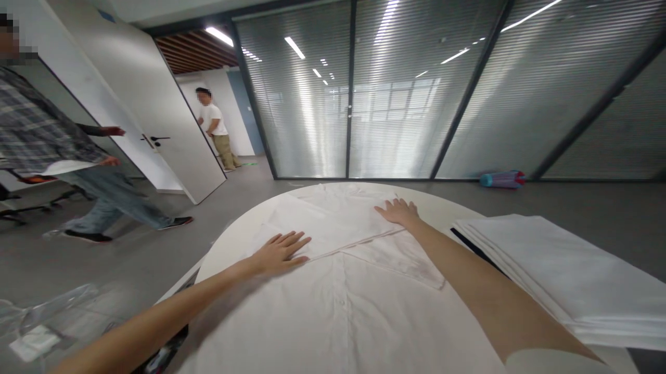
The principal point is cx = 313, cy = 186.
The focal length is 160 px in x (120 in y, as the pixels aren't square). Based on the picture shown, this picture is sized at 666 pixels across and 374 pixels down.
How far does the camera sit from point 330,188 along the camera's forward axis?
2.394ft

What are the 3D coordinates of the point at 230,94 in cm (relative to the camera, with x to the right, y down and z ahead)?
(-154.4, -227.3, 305.0)

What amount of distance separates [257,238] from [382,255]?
1.105 feet

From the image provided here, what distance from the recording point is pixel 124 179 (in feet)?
4.456

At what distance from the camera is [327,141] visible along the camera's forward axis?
5275mm

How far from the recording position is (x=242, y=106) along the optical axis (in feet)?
10.270

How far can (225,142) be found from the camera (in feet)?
9.550

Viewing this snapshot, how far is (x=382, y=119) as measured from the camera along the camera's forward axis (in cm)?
636.7

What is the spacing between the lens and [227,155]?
9.691 feet

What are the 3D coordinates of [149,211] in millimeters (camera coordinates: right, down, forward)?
(-1544, 306, 1549)

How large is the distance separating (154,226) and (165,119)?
4.543 feet

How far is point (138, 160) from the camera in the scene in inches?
82.48

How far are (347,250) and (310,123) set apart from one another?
3884 mm

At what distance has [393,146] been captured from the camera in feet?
21.663

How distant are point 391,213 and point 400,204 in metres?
0.089

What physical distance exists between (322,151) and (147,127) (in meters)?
4.001

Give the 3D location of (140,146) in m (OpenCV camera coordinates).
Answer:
(-1.817, -0.568, 1.724)
